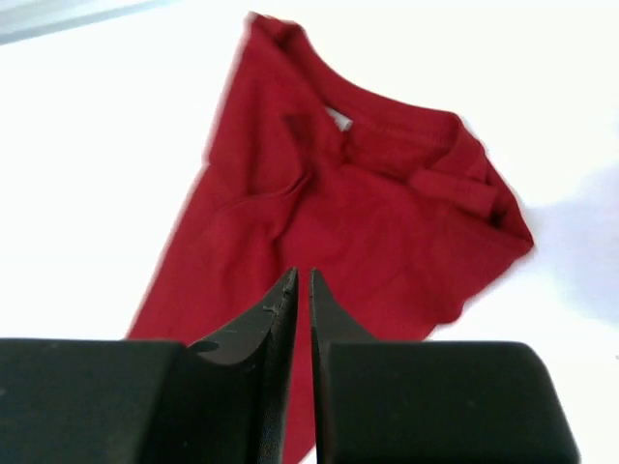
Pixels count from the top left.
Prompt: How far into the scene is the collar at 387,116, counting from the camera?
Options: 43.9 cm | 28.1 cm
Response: 28.1 cm

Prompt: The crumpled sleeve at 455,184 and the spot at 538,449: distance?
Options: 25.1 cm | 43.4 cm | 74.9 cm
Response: 25.1 cm

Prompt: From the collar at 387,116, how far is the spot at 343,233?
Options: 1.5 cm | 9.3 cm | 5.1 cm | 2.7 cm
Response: 9.3 cm

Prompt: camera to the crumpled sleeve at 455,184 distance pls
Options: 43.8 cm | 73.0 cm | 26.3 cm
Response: 26.3 cm

